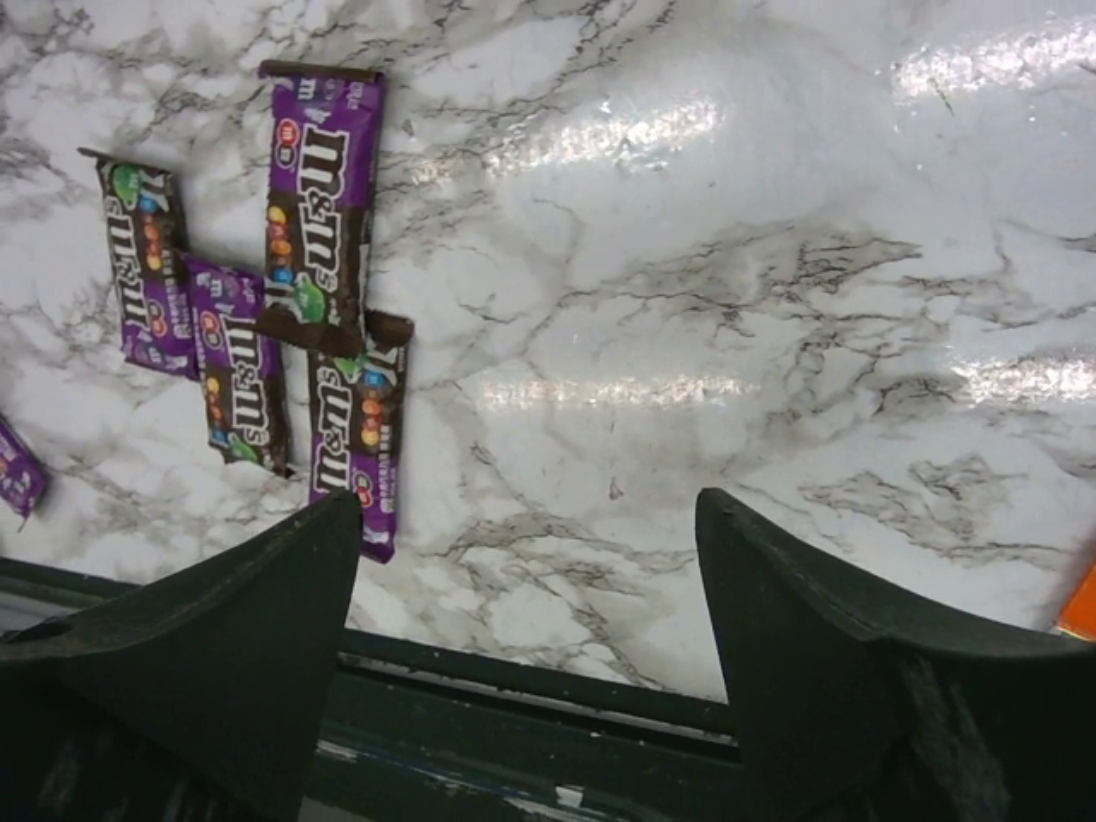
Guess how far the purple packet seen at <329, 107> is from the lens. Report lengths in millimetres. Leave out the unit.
284
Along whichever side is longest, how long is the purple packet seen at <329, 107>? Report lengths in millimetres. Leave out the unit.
126
